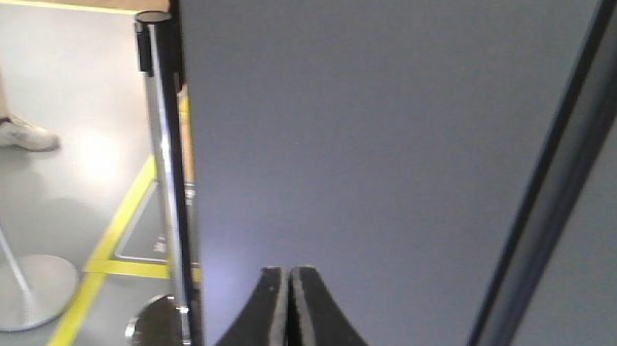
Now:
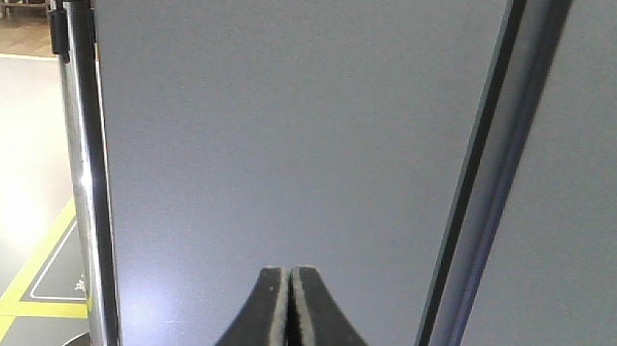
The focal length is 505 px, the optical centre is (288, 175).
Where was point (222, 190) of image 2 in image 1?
[291, 232]
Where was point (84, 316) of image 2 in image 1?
[165, 277]
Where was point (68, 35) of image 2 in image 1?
[152, 53]
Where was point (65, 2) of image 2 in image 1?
[149, 24]
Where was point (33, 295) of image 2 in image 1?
[119, 254]
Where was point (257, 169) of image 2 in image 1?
[322, 217]
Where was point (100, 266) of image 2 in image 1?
[179, 247]
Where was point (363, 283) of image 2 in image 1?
[414, 310]
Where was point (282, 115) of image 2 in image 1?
[346, 176]
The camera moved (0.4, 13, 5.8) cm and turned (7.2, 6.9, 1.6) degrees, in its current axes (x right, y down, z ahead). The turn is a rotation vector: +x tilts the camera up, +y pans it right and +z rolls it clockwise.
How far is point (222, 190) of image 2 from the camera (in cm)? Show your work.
Same point in image 1: (291, 232)
Lens distortion: small
With the camera's turn undone = (291, 232) rotated by (-7.2, -6.9, -1.6) degrees = (232, 299)
Disparity in y = 299 - 190 = 109 px
Pixels from centre = 299 - 175 = 124 px
Depth = (focal length * move down - pixels from centre * move ahead) / disparity = (505 * 13 - 124 * 5.8) / 109 = (6565 - 719.2) / 109 = 5845.8 / 109 = 53.6 cm
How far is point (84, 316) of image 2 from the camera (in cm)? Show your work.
Same point in image 1: (165, 277)
Lens distortion: small
With the camera's turn undone = (165, 277) rotated by (-7.2, -6.9, -1.6) degrees = (97, 355)
Disparity in y = 355 - 316 = 39 px
Pixels from centre = 355 - 175 = 180 px
Depth = (focal length * move down - pixels from centre * move ahead) / disparity = (505 * 13 - 180 * 5.8) / 39 = (6565 - 1044) / 39 = 5521 / 39 = 141.6 cm
